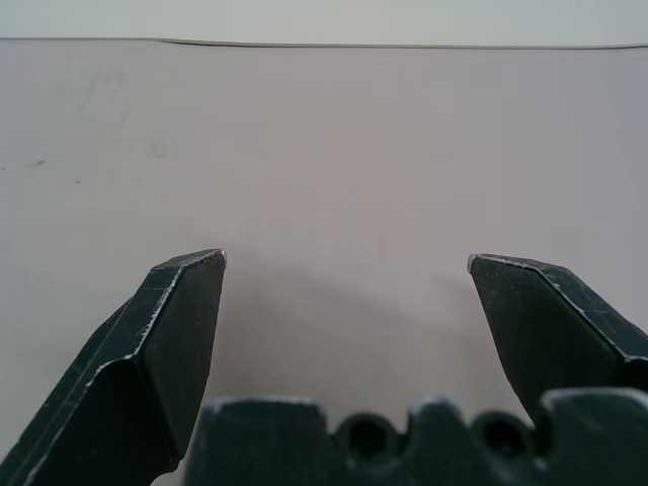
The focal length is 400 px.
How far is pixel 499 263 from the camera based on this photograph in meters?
0.087

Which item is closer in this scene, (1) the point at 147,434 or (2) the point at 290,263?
(1) the point at 147,434

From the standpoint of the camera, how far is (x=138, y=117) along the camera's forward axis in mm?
157

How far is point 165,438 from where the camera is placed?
0.064 m

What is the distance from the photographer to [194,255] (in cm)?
9.6

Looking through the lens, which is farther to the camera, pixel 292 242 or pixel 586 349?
pixel 292 242

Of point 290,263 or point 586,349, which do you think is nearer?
point 586,349

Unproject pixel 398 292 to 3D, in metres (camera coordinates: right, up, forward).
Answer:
(0.023, -0.015, 0.118)

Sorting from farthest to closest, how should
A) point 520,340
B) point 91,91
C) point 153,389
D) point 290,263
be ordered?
point 91,91 > point 290,263 > point 520,340 > point 153,389

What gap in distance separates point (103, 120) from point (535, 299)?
0.159m

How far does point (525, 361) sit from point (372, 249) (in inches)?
2.26

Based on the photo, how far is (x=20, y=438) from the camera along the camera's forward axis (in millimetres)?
51

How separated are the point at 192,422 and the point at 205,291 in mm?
26

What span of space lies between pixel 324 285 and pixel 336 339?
0.055 feet

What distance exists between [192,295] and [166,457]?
1.10 inches

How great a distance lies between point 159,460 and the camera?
65mm

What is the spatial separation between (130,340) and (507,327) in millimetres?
73

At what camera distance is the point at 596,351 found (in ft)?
0.199

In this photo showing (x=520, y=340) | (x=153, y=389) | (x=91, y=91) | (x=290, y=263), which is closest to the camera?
(x=153, y=389)

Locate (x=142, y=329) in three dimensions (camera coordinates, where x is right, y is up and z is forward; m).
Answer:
(-0.027, -0.013, 0.061)

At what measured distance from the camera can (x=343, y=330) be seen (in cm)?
10.9

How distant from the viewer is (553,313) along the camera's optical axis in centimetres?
6.9

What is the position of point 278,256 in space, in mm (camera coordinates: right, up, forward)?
(-12, -4, 120)
